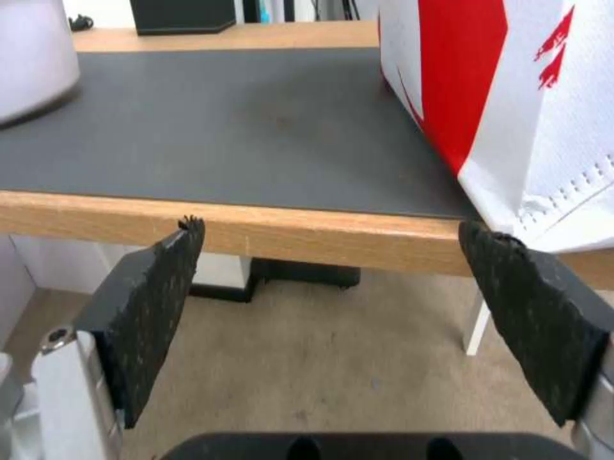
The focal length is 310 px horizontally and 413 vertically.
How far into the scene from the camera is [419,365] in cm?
100.7

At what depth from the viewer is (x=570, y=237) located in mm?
159

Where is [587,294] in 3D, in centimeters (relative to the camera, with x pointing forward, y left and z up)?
(8.0, -7.4, -1.3)

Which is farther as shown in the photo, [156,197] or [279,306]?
[279,306]

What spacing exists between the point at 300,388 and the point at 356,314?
302mm

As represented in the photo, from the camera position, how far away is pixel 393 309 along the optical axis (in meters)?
1.161

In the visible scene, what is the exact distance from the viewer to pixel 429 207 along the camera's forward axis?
21.4cm

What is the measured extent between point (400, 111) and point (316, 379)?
81.7 cm

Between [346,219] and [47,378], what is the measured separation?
0.172 m

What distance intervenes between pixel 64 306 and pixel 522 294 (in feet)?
5.215

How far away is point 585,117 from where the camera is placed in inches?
5.65

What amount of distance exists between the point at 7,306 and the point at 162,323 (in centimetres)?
157.0

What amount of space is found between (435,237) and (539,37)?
9.6cm

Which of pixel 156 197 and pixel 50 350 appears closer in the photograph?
pixel 50 350

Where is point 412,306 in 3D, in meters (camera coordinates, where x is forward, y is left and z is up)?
(1.166, -0.393, -0.223)

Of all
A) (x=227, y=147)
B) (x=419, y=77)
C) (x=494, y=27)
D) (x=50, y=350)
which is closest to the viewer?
(x=50, y=350)

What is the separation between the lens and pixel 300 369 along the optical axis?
3.356 feet

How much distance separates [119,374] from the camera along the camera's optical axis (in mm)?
74

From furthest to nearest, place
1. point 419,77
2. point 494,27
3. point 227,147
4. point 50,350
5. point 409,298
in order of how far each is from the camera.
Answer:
1. point 409,298
2. point 227,147
3. point 419,77
4. point 494,27
5. point 50,350

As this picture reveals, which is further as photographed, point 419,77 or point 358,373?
point 358,373

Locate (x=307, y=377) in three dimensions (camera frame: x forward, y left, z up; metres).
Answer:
(1.002, 0.000, -0.366)

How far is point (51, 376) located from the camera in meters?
0.063

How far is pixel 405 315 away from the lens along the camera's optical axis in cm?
114.0
